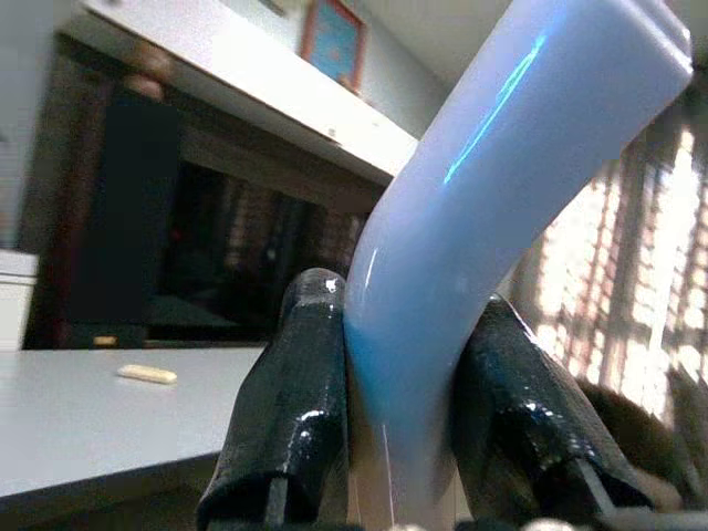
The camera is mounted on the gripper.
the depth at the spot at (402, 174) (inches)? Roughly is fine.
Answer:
3 inches.
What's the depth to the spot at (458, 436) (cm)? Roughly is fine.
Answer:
7 centimeters.
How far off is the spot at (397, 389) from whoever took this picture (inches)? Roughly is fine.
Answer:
3 inches.
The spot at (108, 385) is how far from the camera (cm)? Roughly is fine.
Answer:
90 centimeters.
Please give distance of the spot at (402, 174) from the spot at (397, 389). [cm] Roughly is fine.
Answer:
3 centimeters.
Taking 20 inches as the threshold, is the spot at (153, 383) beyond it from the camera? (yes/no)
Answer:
Yes.
